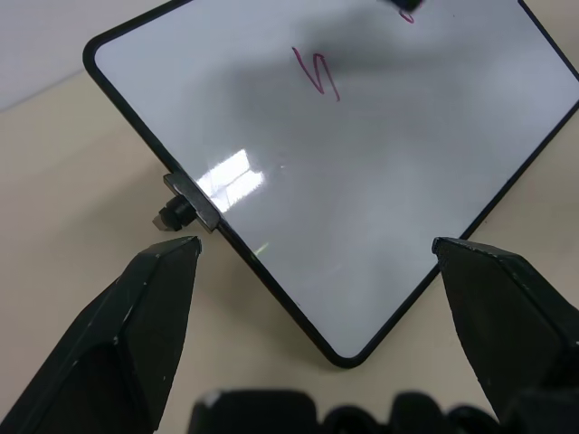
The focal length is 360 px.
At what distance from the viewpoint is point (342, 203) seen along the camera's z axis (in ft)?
0.60

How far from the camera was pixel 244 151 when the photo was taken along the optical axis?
0.17 m

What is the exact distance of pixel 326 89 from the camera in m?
0.19

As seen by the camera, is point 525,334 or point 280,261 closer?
point 525,334

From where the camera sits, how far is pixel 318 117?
187 mm

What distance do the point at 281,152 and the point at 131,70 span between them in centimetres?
7.7

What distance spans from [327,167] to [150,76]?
0.306ft

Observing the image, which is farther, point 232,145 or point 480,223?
point 480,223

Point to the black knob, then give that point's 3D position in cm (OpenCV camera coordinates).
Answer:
(173,212), at (-5.2, -0.2, 16.0)

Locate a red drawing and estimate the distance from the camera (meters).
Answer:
(317, 72), 0.191 meters

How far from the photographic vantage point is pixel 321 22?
0.20m

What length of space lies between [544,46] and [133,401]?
0.34 metres

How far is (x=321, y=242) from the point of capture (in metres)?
0.17

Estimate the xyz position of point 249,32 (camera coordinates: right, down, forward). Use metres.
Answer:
(-0.020, -0.095, 0.180)

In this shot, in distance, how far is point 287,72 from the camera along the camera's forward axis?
184 millimetres

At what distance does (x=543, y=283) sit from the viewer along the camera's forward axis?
0.07m

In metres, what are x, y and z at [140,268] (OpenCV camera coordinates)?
(-0.030, 0.010, 0.072)

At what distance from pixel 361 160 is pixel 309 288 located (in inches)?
2.91
